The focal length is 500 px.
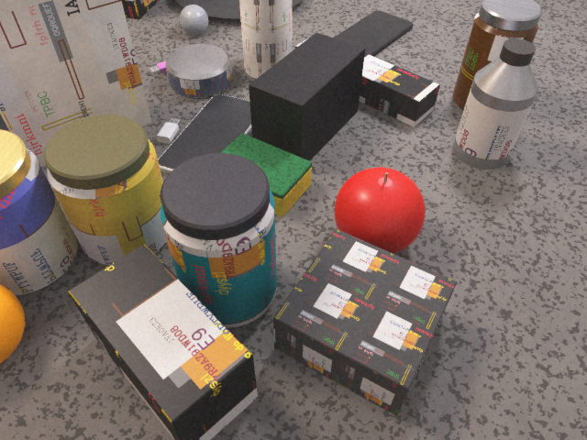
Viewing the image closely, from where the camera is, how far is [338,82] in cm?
54.6

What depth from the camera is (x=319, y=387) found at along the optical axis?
0.393m

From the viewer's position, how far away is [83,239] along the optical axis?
1.463 ft

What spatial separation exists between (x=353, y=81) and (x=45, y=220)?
0.360 meters

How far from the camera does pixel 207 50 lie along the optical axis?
66.3 centimetres

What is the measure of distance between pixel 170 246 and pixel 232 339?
84 millimetres

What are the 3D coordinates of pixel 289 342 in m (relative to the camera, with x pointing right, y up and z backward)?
(-0.003, -0.096, -0.391)

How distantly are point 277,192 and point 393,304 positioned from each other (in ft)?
0.550

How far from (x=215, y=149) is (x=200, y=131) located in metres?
0.039

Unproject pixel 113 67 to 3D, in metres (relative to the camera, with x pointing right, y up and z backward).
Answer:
(-0.195, 0.165, -0.540)

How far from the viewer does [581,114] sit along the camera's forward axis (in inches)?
25.01

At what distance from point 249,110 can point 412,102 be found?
0.199 meters

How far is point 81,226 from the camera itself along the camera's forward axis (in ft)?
1.404

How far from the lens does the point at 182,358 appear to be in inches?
13.02

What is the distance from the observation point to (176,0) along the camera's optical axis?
0.806m

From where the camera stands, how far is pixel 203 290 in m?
0.382

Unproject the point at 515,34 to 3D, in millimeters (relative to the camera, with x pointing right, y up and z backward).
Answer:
(243, 203, -545)
